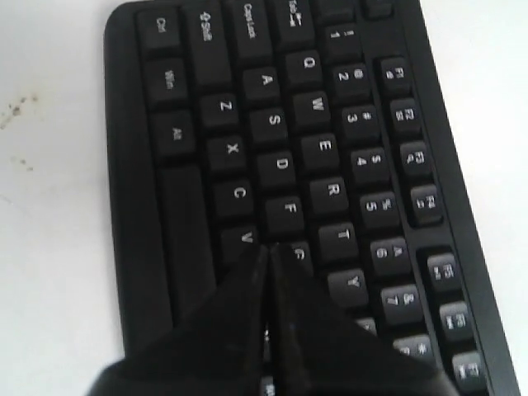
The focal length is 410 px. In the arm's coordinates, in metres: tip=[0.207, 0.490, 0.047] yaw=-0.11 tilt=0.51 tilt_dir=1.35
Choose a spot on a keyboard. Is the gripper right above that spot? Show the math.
Keyboard: at (280, 161)
Going straight down, the gripper lands at: (260, 283)
Gap right in the picture ≈ 0.008 m
Gap up in the picture ≈ 0.048 m
Picture right, in the arm's axes = (cos(yaw), sin(yaw)) = (cos(-0.11), sin(-0.11)) = (0.994, -0.110)
Picture up, in the arm's axes = (-sin(yaw), cos(yaw)) = (0.110, 0.994)
Move = gap right · picture right + gap up · picture up = 0.008 · (0.994, -0.110) + 0.048 · (0.110, 0.994) = (0.013, 0.047) m
New position = tip + move = (0.207, 0.490) + (0.013, 0.047) = (0.220, 0.537) m
Length of the move = √(0.013² + 0.047²) = 0.049 m
Lined up (within 0.02 m)? 0.049 ≥ 0.02, so no
